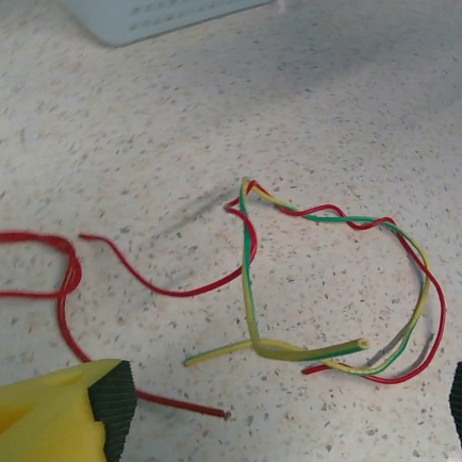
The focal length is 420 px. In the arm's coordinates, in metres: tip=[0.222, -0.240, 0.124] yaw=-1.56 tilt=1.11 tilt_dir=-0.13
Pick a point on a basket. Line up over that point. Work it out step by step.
Basket: pixel (124, 10)
Going straight down, the gripper lands at: (225, 450)
Gap right in the image ~ -0.098 m
Gap up in the image ~ 0.249 m
Image right, in the arm's axes = (cos(yaw), sin(yaw)) = (cos(-1.56), sin(-1.56)) = (0.011, -1.000)
Image up, in the arm's axes = (-sin(yaw), cos(yaw)) = (1.000, 0.011)
Move = gap right * image right + gap up * image up = -0.098 * (0.011, -1.000) + 0.249 * (1.000, 0.011) = (0.248, 0.101) m
Target = tip + move = (0.222, -0.240) + (0.248, 0.101) = (0.470, -0.139) m
Distance to move = sqrt(0.248**2 + 0.101**2) = 0.268 m
Lined up before moving (within 0.02 m)? 0.268 >= 0.02, so no
